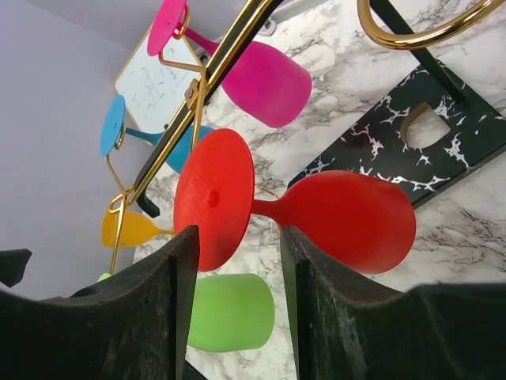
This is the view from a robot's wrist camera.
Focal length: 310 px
Q1. Considering only the vertical axis of the image, is the green cup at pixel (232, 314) down or up from the gold hook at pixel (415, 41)?
A1. down

Q2. If the gold hook stays put, must the gripper move to the right to align with it? Write 1 for yes and 0 for no.
A2. 1

Q3. The gripper should back off from the green cup; which way should it move sideways?
A3. right

